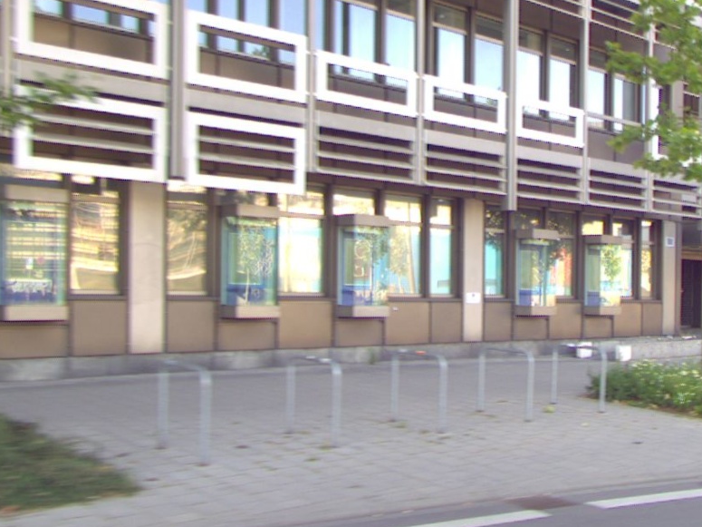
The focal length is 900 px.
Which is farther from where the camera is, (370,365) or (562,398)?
(370,365)

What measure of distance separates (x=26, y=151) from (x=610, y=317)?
1436cm

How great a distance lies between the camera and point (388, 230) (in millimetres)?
18204

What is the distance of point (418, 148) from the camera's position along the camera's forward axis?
17.1 m

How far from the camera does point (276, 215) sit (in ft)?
52.5

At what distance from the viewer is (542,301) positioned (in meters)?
20.2

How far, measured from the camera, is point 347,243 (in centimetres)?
1743

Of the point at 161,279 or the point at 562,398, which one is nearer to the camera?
the point at 562,398

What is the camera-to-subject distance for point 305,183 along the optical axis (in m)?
17.3

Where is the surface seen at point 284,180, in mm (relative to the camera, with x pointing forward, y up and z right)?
(15308, 1330, -1091)

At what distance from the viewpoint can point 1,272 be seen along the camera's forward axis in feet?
44.4

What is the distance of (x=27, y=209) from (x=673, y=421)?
9.71 metres

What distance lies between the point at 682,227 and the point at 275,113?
1376 cm

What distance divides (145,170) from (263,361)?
4160mm

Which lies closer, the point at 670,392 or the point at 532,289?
the point at 670,392

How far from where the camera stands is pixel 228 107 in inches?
579

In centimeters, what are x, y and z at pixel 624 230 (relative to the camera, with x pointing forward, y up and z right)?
(2514, 89, 777)

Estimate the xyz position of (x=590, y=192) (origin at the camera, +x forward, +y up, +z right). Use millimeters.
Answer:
(21802, 1667, 5873)

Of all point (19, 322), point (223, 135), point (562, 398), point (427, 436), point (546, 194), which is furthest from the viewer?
point (546, 194)

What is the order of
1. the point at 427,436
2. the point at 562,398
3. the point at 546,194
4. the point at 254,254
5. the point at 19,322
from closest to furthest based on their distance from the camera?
the point at 427,436
the point at 562,398
the point at 19,322
the point at 254,254
the point at 546,194

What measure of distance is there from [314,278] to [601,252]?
833 cm

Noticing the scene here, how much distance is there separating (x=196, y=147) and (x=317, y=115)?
94.4 inches

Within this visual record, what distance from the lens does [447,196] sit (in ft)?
64.6
